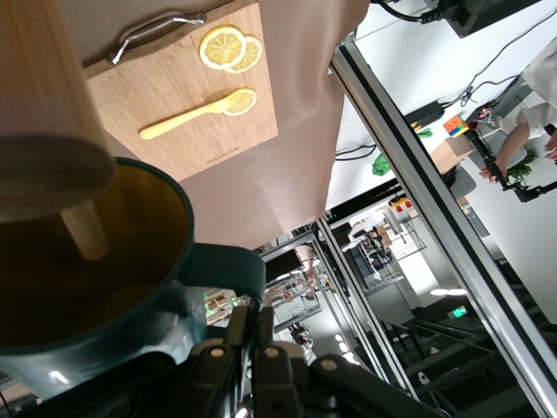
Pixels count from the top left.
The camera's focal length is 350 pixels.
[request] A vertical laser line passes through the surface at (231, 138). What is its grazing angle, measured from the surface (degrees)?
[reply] 89
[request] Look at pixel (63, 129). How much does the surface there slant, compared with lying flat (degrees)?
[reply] 71
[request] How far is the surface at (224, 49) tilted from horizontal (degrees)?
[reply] 6
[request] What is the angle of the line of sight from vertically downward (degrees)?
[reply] 75
